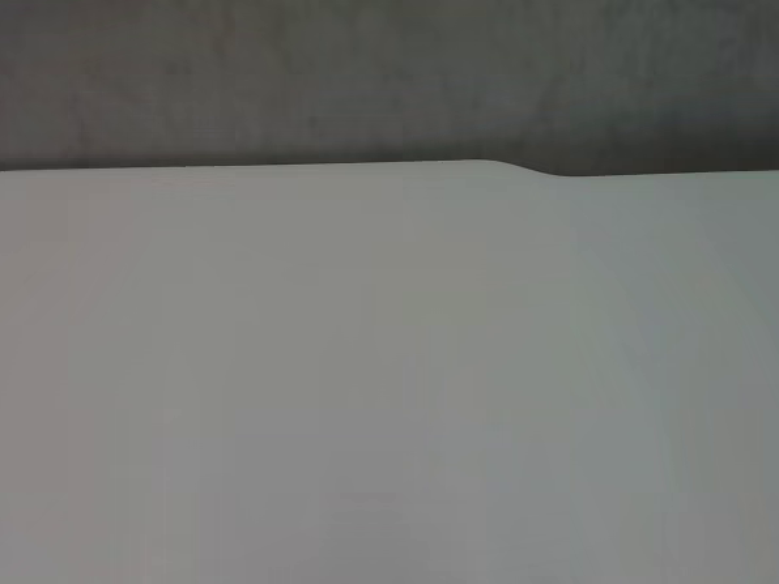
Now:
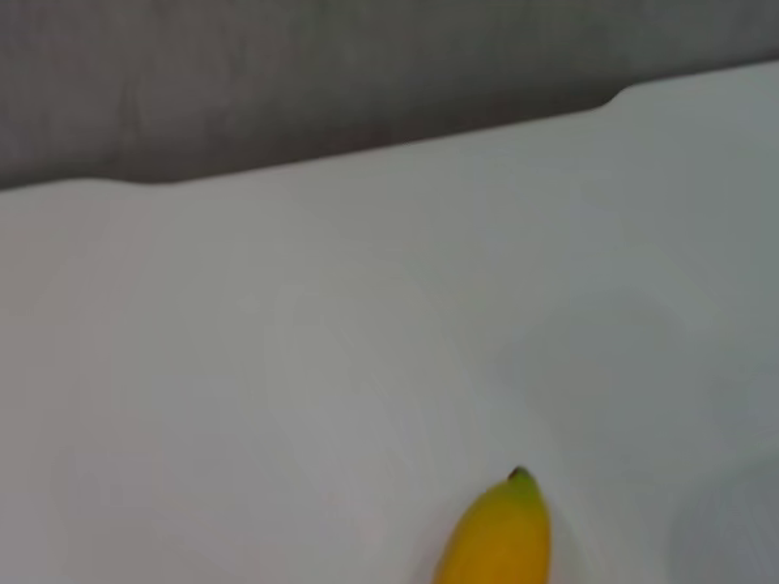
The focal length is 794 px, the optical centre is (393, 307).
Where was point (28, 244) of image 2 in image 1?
[442, 210]
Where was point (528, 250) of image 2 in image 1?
out of view
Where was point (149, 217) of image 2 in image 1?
[546, 202]
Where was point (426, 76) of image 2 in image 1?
out of view
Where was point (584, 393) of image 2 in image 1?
out of view
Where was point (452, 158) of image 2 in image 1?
out of view
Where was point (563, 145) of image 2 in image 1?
out of view
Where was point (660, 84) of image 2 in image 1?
out of view
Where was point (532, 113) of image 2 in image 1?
out of view
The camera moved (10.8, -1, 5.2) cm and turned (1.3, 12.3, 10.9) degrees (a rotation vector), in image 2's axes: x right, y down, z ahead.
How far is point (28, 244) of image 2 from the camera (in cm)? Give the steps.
Match in image 1: (442, 210)
Lens distortion: small
With the camera's turn undone = (442, 210) rotated by (-1.3, -12.3, -10.9) degrees = (254, 236)
Shift in x = 254 - 28 = 226 px
Pixels from centre = 254 - 393 = -139 px
Depth = (focal length * move right - pixels from centre * move ahead) / shift = (794 * 10.8 - (-139) * 5.2) / 226 = (8575.2 - (-722.8)) / 226 = 9298 / 226 = 41.1 cm
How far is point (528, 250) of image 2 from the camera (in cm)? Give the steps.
Match in image 1: out of view, so can't triangulate
Depth by eye ≈ 44.1 cm
